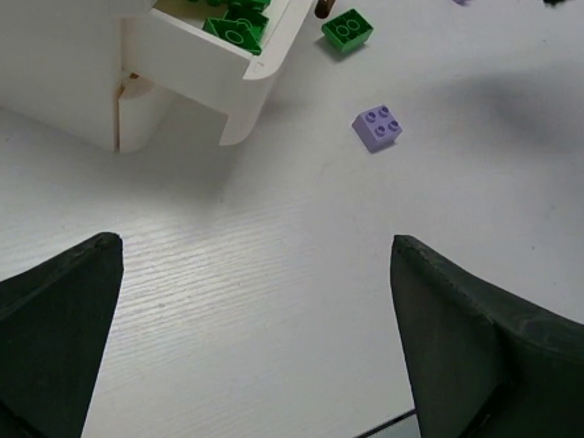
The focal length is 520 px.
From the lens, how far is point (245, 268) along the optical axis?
1.333 ft

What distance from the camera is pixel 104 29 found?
0.937 ft

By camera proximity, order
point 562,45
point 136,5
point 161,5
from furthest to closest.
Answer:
point 562,45 > point 161,5 > point 136,5

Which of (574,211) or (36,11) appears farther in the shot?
(574,211)

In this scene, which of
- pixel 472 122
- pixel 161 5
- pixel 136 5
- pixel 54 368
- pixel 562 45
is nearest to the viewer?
pixel 54 368

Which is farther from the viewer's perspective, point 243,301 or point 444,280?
point 243,301

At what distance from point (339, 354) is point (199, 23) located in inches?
10.60

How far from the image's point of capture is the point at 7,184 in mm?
378

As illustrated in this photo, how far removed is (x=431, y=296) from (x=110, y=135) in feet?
1.097

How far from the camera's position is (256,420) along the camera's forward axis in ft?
1.199

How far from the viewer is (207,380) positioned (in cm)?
36.6

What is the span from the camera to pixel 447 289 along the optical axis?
10.2 cm

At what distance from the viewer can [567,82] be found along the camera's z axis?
606mm

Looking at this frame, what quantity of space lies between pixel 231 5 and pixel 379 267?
239 mm

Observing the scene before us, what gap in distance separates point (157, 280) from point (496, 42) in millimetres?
474

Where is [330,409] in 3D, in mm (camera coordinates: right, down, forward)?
(27, 137, 383)

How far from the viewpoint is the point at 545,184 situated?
531 millimetres

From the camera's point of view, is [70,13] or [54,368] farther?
[70,13]

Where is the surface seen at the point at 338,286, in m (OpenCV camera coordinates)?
(0.037, 0.054, 0.422)

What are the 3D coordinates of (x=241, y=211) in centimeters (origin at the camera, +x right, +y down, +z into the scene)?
(-4.1, -0.6, 42.4)

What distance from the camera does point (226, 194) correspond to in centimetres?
42.6

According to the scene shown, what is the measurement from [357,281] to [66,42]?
0.912 ft

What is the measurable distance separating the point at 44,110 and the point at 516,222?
0.428m
